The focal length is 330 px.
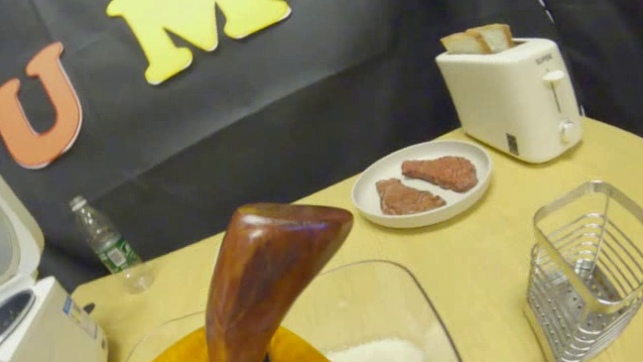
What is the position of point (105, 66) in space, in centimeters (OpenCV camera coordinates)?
(-46.2, -30.9, 55.4)

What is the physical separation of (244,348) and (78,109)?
29.84 inches

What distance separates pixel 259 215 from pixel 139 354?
40.5 centimetres

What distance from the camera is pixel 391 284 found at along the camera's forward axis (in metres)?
0.328

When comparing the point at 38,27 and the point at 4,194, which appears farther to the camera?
the point at 38,27

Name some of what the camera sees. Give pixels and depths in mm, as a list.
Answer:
- rice container [391,331]: 268 mm

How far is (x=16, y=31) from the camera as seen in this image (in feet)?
1.494

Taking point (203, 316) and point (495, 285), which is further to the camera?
point (203, 316)

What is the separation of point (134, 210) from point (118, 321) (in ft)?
1.078

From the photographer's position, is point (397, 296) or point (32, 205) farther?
point (32, 205)

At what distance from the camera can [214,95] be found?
2.024 feet

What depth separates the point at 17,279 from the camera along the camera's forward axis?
27.2 centimetres

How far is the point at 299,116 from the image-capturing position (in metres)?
0.649

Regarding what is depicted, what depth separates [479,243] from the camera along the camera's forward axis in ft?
1.051

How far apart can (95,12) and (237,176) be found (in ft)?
1.905

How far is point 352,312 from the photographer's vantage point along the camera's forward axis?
30.8 centimetres

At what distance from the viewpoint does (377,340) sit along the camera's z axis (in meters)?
0.264

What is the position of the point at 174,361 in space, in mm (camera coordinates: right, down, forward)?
(-50, 76, 90)
